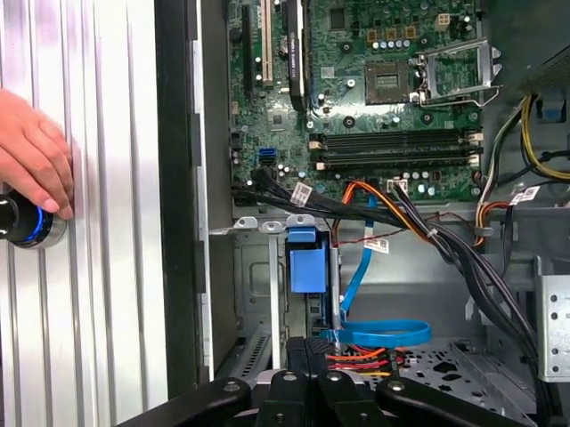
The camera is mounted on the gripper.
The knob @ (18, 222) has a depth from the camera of 35.8 cm.
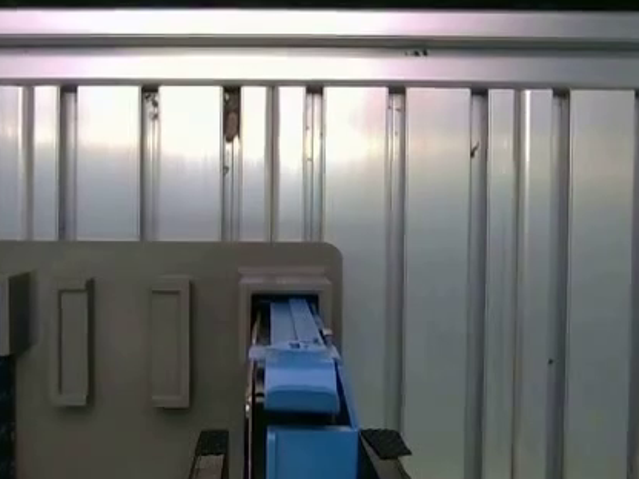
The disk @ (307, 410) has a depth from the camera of 14.6 cm.
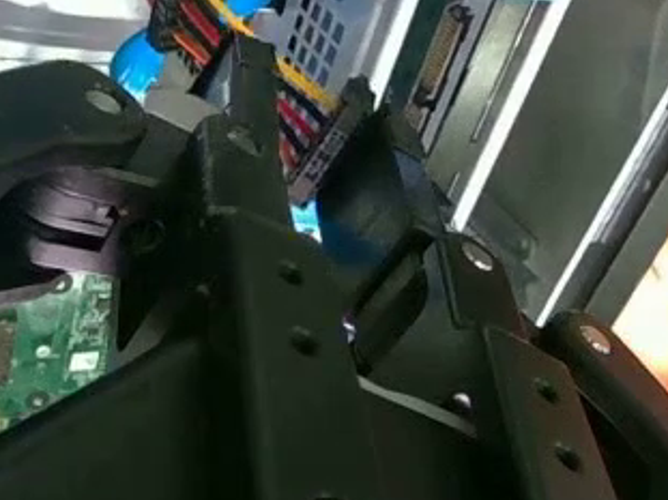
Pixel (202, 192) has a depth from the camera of 10.3 cm.
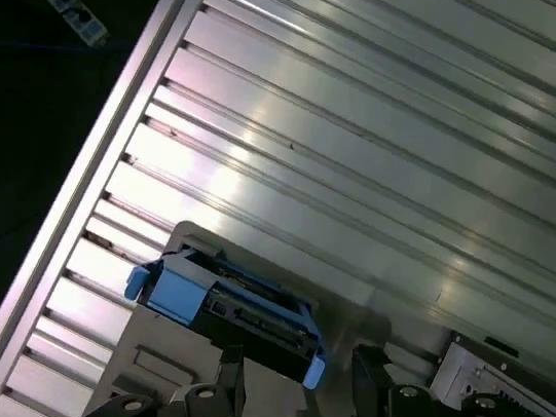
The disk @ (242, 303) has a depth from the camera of 23.3 cm.
